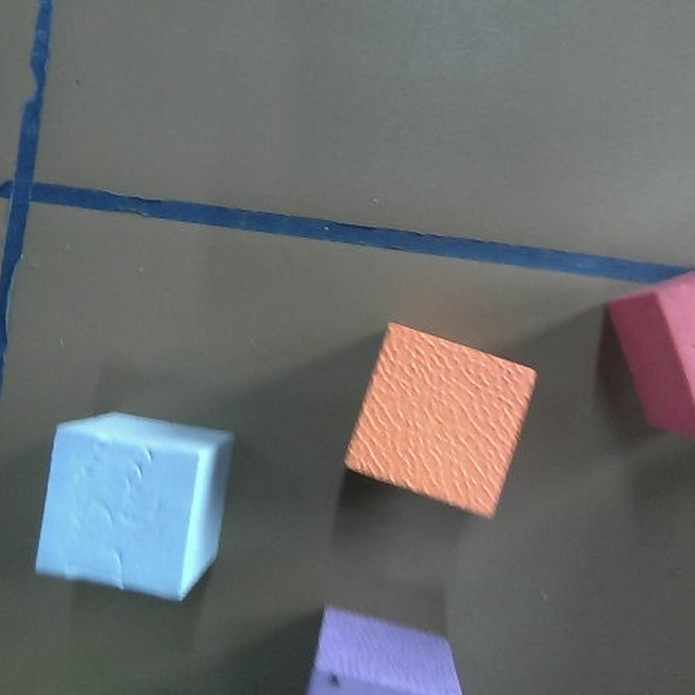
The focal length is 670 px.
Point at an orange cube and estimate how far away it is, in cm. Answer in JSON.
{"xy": [446, 404], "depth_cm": 26.0}
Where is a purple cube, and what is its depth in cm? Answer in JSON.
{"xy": [365, 655], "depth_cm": 27.8}
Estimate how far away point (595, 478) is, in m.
0.31
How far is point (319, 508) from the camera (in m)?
0.32
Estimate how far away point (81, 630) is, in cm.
32.8
